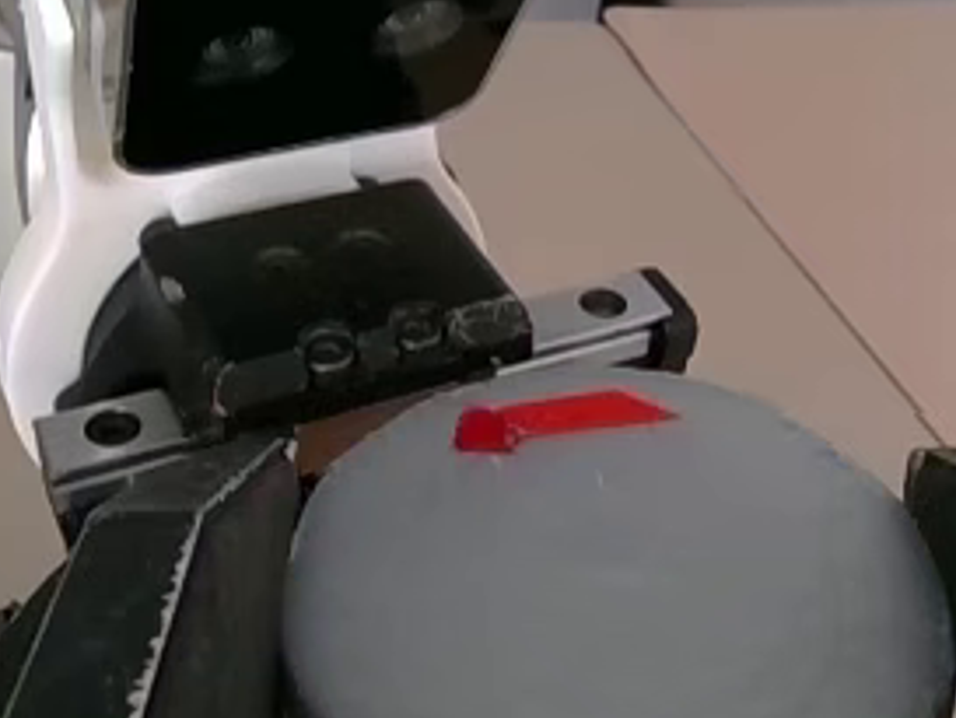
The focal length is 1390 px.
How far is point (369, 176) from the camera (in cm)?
15.6
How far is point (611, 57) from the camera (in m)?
0.681
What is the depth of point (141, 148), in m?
0.133
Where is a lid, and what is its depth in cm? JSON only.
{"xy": [614, 600], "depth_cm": 9.3}
